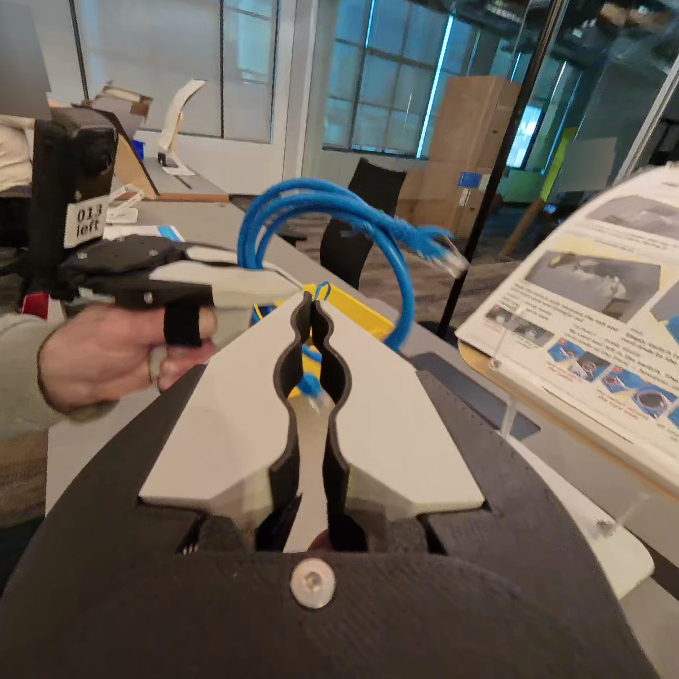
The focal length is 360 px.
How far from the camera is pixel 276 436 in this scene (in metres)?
0.075

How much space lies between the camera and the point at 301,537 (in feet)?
1.308

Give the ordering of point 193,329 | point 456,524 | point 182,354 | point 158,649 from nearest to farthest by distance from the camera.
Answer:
point 158,649 → point 456,524 → point 193,329 → point 182,354

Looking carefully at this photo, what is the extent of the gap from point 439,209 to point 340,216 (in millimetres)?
4122

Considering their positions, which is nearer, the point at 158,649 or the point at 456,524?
the point at 158,649

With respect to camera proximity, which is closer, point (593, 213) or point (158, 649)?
point (158, 649)

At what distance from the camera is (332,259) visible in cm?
156.2

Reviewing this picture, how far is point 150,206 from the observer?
60.44 inches

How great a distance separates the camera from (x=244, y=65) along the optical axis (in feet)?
14.641

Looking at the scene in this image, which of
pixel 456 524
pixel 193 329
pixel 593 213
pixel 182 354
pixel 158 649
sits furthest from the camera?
pixel 593 213

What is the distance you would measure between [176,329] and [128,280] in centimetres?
4.0

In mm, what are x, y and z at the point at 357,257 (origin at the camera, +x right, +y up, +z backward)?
(62, 310, -1363)

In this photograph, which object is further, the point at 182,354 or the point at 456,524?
the point at 182,354

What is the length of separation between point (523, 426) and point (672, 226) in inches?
13.46

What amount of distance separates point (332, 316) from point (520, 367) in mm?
386

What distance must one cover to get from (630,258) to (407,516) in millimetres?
515

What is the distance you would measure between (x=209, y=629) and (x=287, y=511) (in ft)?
1.343

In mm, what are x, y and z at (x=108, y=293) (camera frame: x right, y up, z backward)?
(-138, 28, -204)

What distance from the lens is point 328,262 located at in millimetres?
1608

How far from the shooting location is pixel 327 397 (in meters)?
0.600

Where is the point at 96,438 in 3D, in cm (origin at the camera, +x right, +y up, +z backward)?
(-32.3, -13.1, -45.7)

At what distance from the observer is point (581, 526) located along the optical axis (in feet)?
1.557

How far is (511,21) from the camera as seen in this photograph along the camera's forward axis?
498.0 centimetres
